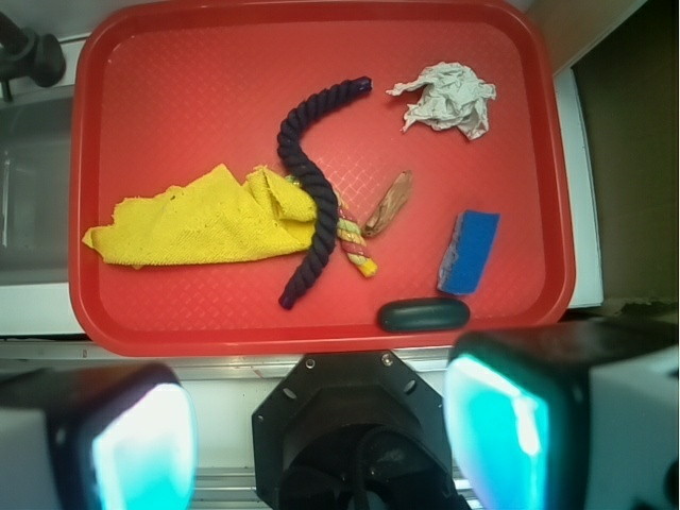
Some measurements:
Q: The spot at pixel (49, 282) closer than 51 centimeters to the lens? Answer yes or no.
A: Yes
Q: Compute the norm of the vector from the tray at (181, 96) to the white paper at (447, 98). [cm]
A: Around 22.8 centimeters.
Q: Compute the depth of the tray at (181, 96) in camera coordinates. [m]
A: That's 0.300 meters.
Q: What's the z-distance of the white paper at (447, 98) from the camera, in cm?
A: That's 28.0 centimeters.
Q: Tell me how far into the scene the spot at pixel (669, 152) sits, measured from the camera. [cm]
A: Somewhere near 22.7 centimeters.
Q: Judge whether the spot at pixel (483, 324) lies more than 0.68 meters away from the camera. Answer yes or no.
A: No
